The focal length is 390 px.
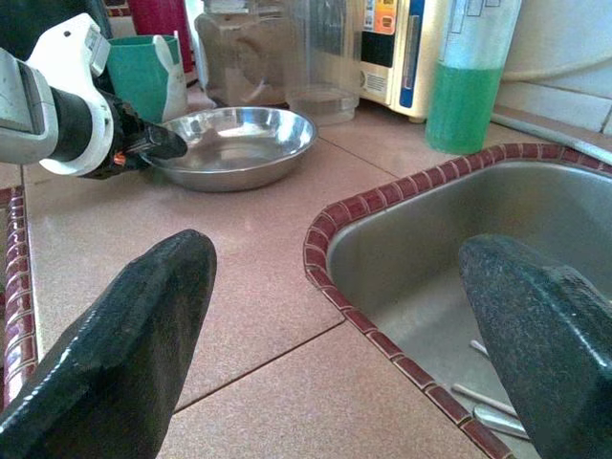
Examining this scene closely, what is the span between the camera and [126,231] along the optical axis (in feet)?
0.920

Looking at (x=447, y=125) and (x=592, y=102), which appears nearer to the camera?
(x=447, y=125)

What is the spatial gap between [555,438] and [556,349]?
0.017 metres

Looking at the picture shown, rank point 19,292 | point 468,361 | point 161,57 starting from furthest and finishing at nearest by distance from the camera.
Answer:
point 161,57
point 468,361
point 19,292

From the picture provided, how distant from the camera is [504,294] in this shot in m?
0.079

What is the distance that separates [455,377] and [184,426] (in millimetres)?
268

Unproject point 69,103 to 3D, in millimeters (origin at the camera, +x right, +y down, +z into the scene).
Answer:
(-155, -81, 249)

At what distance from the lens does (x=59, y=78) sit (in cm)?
26.6

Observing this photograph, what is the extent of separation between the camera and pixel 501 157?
1.266 feet

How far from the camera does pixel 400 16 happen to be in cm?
38.2

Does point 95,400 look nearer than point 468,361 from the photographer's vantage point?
Yes

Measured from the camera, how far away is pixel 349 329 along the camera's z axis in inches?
7.84

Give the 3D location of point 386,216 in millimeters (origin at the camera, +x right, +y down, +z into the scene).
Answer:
(68, -8, 319)

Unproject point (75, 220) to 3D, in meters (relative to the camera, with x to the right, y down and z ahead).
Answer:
(-0.179, -0.005, 0.297)

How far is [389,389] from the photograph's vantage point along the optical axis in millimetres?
170

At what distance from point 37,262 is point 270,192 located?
6.71 inches

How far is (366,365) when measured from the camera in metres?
0.181

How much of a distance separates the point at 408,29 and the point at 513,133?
0.162 m

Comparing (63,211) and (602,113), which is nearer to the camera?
(63,211)

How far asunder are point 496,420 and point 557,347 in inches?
12.08

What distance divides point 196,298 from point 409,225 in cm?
28.2

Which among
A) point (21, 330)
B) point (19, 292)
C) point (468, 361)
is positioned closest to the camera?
point (21, 330)

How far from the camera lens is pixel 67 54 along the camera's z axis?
0.269 meters
